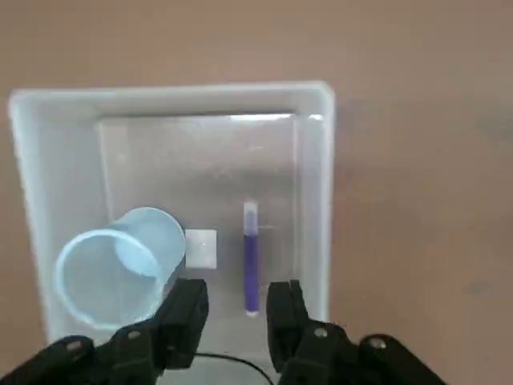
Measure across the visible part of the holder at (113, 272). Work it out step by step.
Actual size ≈ 12.6 cm
Edge pixels: (61, 299), (185, 243)
Size in pixels = √((185 − 61)² + (299 − 243)²) = 136 px
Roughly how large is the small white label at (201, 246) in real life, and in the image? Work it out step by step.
Actual size ≈ 4.6 cm
Edge pixels: (201, 229), (201, 268)
Size in pixels = 268 − 229 = 39 px
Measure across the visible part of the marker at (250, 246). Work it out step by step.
Actual size ≈ 13.4 cm
Edge pixels: (250, 202), (251, 315)
Size in pixels = √((251 − 250)² + (315 − 202)²) = 113 px
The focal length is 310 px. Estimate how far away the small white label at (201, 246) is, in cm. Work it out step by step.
Depth = focal length × actual size ÷ size in pixels = 310 × 4.6 ÷ 39 = 36.6 cm
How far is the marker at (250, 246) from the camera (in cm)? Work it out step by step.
Depth = focal length × actual size ÷ size in pixels = 310 × 13.4 ÷ 113 = 36.8 cm
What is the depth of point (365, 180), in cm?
34.5
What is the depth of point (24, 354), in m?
0.382
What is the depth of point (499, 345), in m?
0.384
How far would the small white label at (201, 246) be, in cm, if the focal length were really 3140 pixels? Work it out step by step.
Depth = focal length × actual size ÷ size in pixels = 3140 × 4.6 ÷ 39 = 370.4 cm
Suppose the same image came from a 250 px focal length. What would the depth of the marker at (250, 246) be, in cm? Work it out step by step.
Depth = focal length × actual size ÷ size in pixels = 250 × 13.4 ÷ 113 = 29.6 cm
